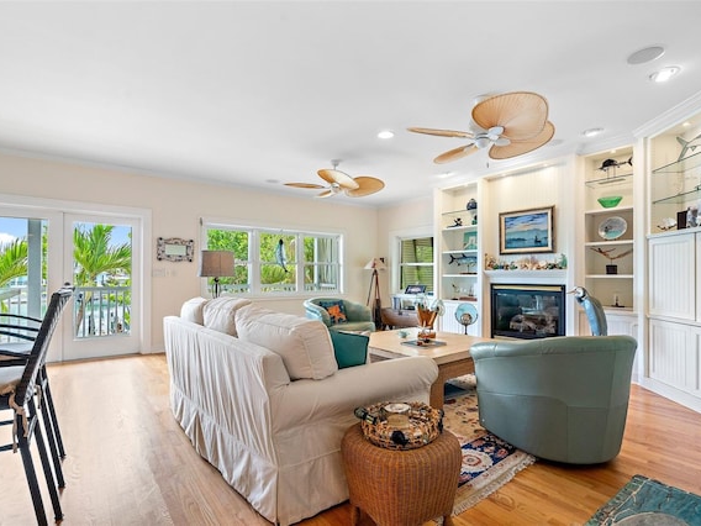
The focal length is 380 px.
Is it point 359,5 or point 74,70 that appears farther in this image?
point 74,70

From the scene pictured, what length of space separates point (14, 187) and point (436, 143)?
4892 millimetres

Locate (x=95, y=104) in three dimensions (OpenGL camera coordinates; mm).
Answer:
(-2149, 1339, -3297)

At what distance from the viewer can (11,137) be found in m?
4.12

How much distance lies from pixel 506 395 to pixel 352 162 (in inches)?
138

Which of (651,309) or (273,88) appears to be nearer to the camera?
(273,88)

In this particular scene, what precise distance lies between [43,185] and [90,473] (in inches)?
156

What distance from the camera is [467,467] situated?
2217 millimetres

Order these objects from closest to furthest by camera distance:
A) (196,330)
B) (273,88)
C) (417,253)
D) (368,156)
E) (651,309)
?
1. (196,330)
2. (273,88)
3. (651,309)
4. (368,156)
5. (417,253)

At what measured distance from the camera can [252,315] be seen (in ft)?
7.20

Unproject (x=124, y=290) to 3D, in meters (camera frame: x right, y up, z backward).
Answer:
(-3.11, -0.38, -5.36)

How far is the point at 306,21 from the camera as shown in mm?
2216

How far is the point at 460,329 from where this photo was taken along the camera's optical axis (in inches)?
230

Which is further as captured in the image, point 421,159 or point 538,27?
point 421,159

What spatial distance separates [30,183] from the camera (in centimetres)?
465

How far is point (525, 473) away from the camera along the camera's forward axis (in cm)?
215

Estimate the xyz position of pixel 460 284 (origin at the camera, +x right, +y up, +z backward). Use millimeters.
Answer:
(1823, -356, -6291)

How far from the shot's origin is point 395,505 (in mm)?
1524

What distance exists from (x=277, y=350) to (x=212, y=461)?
0.98 m

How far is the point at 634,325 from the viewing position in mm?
3967

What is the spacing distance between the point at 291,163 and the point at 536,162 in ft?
10.2

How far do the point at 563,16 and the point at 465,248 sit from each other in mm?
4193

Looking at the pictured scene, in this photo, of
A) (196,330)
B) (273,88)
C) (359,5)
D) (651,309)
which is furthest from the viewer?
(651,309)
